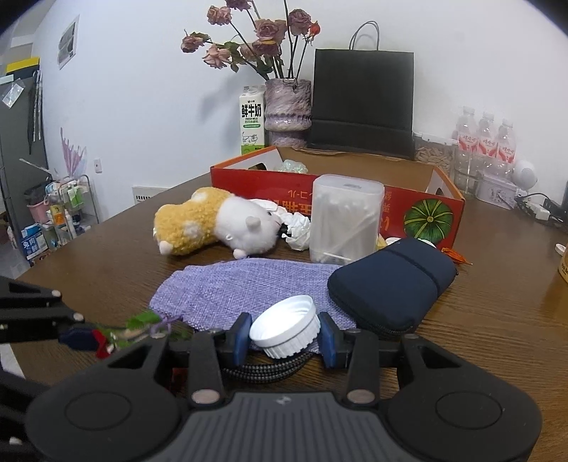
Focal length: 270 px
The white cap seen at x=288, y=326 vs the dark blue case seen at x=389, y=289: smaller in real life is the white cap.
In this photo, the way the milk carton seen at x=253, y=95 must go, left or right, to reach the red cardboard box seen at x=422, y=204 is right.
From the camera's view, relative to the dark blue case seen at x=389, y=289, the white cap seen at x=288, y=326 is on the left.
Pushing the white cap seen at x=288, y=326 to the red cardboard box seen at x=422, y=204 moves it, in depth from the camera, farther
